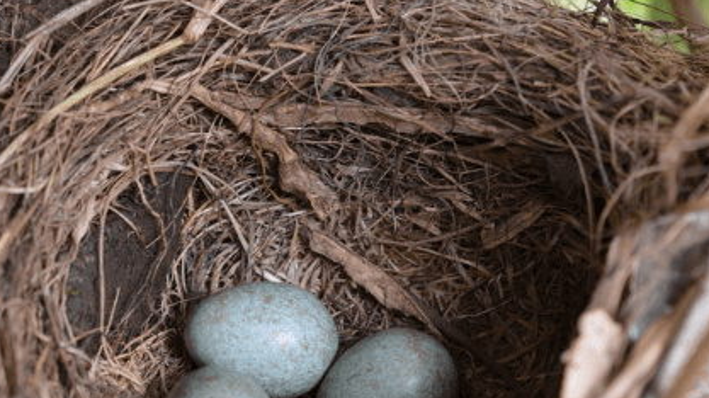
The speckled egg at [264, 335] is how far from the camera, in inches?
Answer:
8.7 in
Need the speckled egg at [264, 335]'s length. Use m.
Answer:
0.031 m
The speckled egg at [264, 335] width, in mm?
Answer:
20 mm
